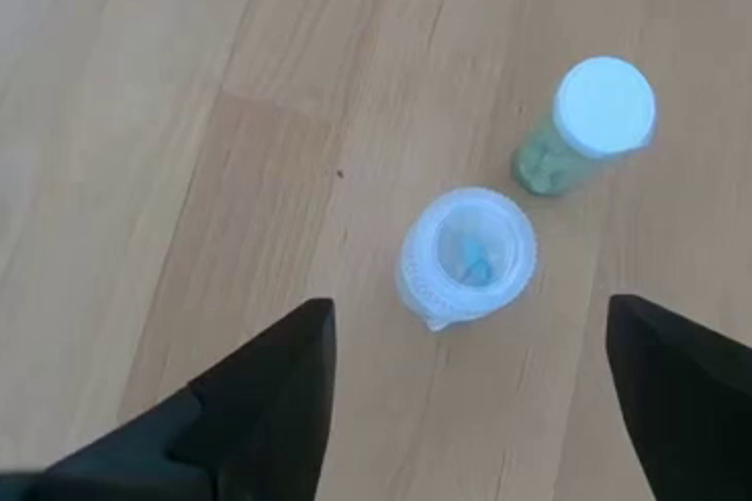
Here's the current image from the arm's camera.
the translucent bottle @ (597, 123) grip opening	2.3cm.
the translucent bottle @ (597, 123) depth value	17.1cm.
